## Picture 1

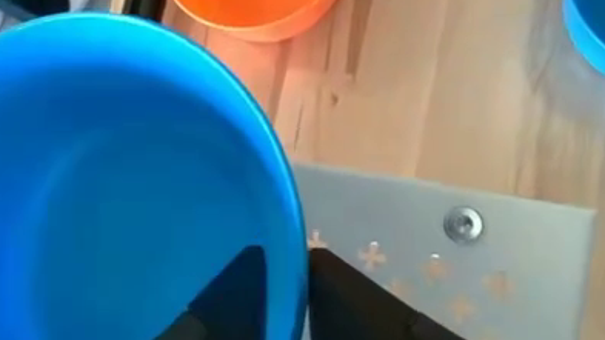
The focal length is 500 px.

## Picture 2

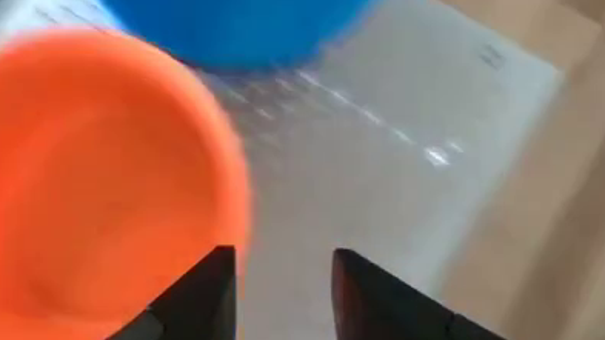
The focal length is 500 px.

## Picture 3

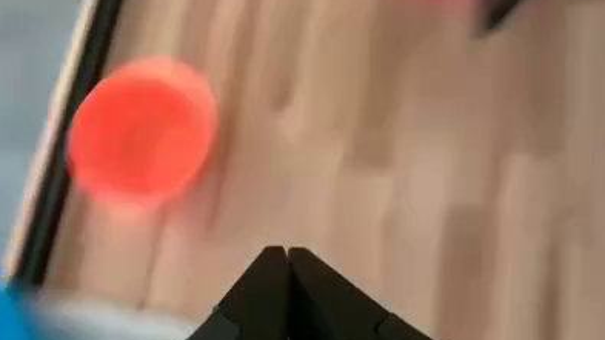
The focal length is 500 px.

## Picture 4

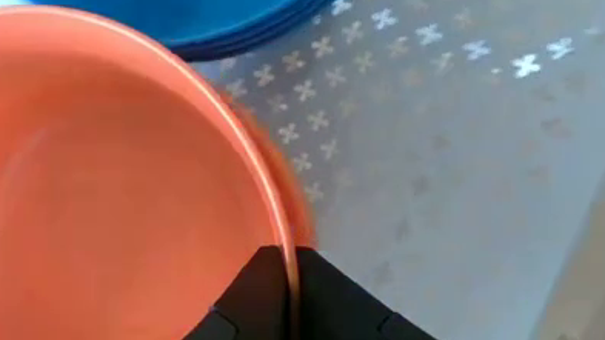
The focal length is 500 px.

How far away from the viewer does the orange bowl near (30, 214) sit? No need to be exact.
Depth: 14 cm.
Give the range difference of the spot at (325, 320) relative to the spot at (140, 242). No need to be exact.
Approximately -6 cm.
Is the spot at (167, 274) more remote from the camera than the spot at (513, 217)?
no
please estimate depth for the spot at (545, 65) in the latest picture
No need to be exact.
17 cm or so.
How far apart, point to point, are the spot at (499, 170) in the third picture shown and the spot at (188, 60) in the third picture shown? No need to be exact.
roughly 28 cm
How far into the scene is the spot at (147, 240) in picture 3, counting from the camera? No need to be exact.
Estimated at 41 cm.
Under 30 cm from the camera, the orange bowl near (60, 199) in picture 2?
yes
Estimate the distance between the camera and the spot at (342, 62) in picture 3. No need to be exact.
The spot at (342, 62) in picture 3 sits about 44 cm away.
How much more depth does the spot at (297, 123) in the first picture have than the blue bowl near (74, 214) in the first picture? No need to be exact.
Just about 16 cm.
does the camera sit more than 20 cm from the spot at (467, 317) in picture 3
yes
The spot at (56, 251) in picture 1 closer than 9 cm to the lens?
no
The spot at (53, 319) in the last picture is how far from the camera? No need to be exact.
Its depth is about 14 cm.
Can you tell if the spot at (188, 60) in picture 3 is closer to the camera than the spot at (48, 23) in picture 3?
yes
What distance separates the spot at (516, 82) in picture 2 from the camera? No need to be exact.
Roughly 22 cm.
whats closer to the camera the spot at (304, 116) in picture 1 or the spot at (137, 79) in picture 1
That's the spot at (137, 79) in picture 1.
